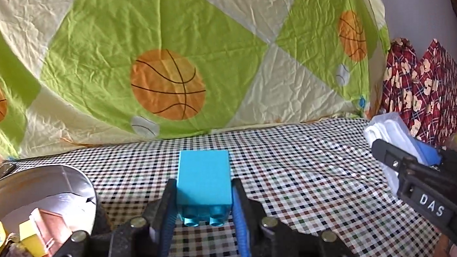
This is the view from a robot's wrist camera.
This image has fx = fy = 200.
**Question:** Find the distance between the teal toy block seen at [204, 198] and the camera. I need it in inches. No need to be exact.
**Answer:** 4 in

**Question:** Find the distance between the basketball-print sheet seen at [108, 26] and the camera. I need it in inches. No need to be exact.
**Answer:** 13 in

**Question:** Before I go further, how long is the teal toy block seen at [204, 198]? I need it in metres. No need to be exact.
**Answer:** 0.04 m

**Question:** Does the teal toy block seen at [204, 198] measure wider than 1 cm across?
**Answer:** yes

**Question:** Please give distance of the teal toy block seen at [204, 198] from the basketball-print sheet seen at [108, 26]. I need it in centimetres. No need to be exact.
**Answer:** 39 cm

